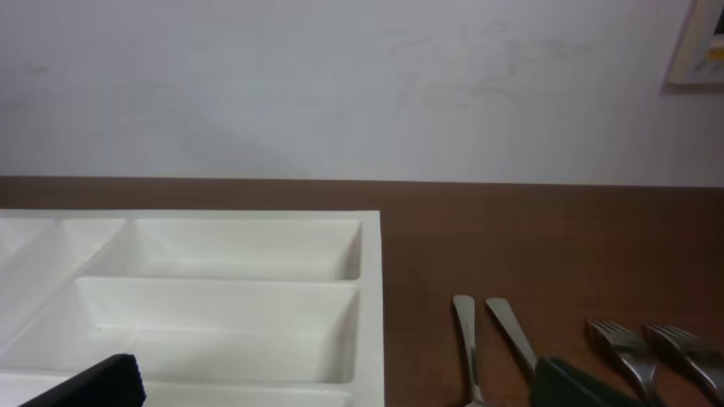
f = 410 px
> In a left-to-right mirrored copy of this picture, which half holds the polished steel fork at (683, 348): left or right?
Left.
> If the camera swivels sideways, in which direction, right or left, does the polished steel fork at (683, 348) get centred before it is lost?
Right.
